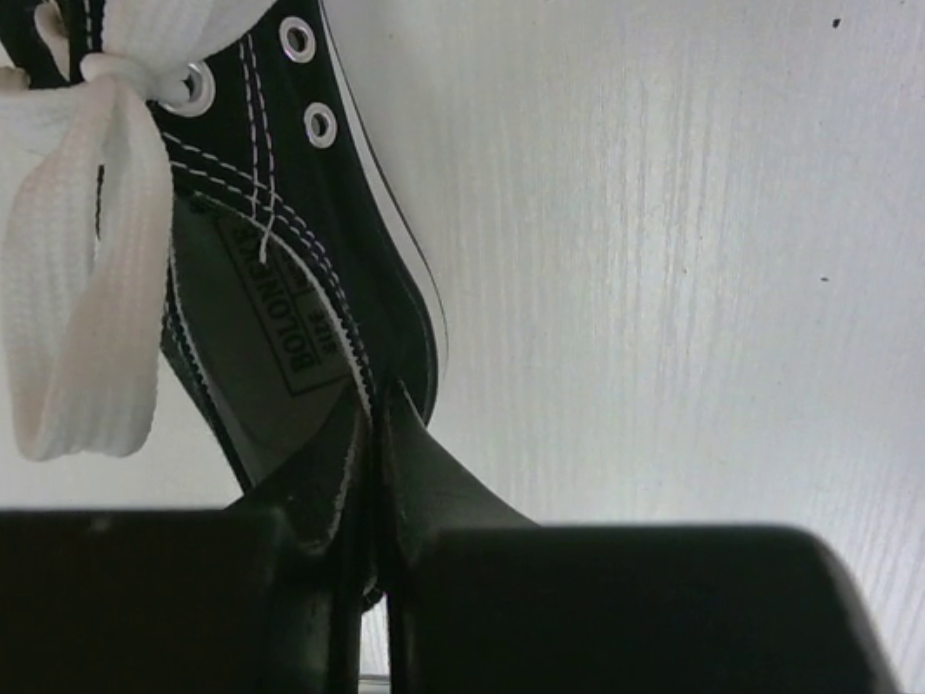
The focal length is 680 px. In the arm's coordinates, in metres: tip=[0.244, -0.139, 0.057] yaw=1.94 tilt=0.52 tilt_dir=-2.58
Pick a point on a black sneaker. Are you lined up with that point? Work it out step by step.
Black sneaker: pixel (301, 296)
Going straight down, the gripper lands at: (391, 308)
Offset right in the image ≈ -0.016 m
Offset up in the image ≈ 0.019 m
Image right, in the arm's axes = (cos(yaw), sin(yaw)) = (cos(1.94), sin(1.94)) = (-0.361, 0.933)
Image up, in the arm's axes = (-sin(yaw), cos(yaw)) = (-0.933, -0.361)
Move = offset right × image right + offset up × image up = -0.016 × (-0.361, 0.933) + 0.019 × (-0.933, -0.361) = (-0.012, -0.022) m
New position = tip + move = (0.244, -0.139) + (-0.012, -0.022) = (0.232, -0.161) m
Distance to move = √((-0.012)² + (-0.022)²) = 0.025 m
Lined up (within 0.02 m)? 0.025 ≥ 0.02, so no
